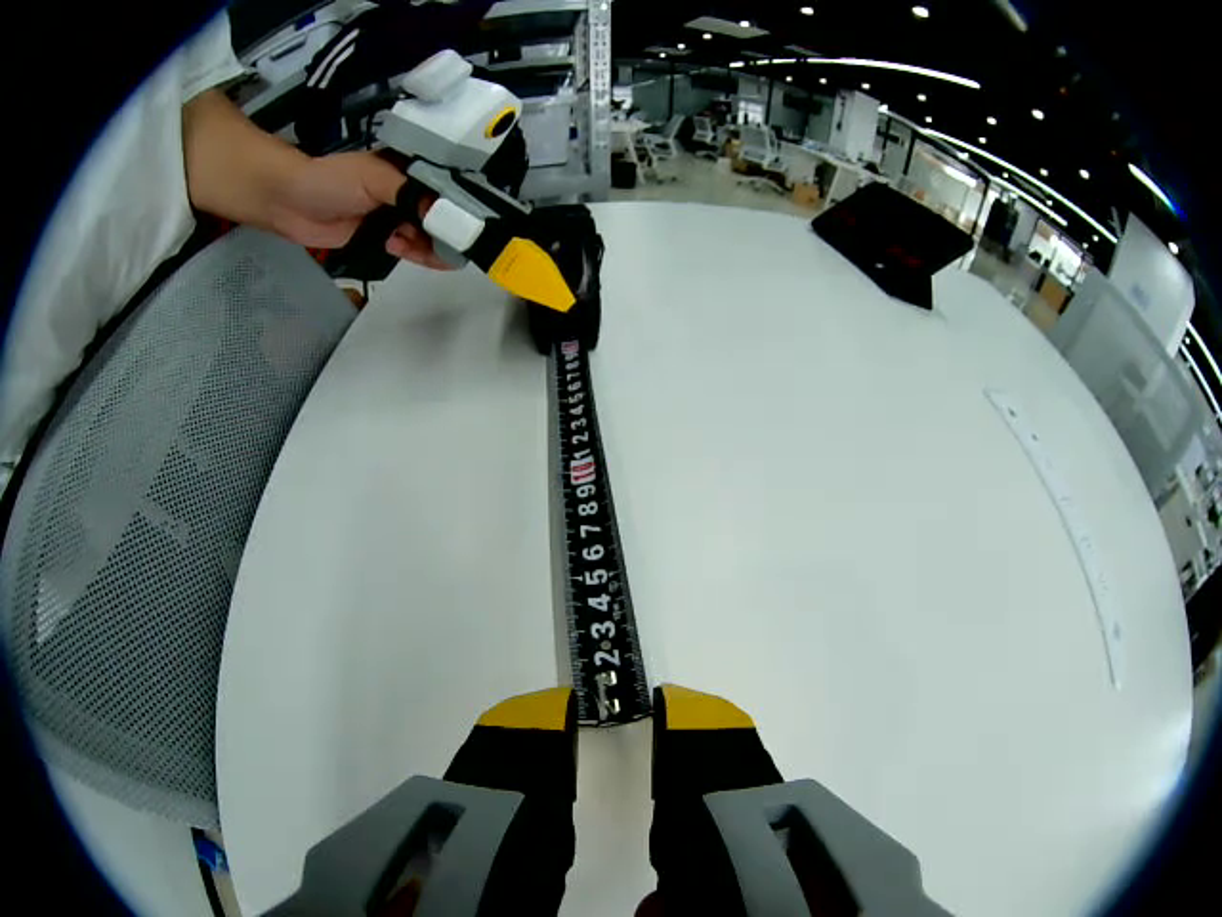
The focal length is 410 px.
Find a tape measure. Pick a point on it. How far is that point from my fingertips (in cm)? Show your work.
Where the fingertips would meet: at (628, 671), depth: about 12.5 cm
Tape measure: at (604, 648), depth: about 12.0 cm
Ahead = object depth - fingertip depth = 12.0 - 12.5 = -0.5 cm
Right of the fingertips: about -0.8 cm
Down from the fingertips: about -1.1 cm
Straight-line distance = sqrt(ahead^2 + right^2 + down^2) = sqrt((-0.5)^2 + (-0.8)^2 + (-1.1)^2) = 1.4 cm
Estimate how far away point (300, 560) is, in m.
0.16
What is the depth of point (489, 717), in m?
0.08
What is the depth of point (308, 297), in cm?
25.7
